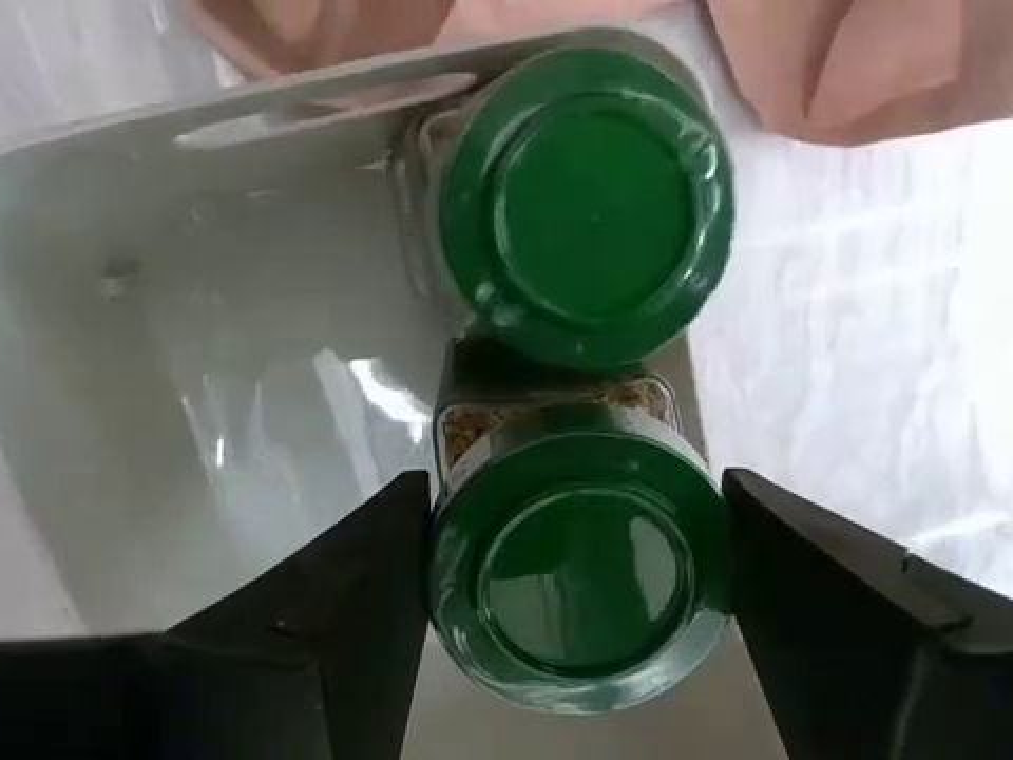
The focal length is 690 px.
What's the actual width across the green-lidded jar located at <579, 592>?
1.6 inches wide.
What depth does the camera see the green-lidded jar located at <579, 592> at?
The camera is 3.7 inches from the green-lidded jar located at <579, 592>.
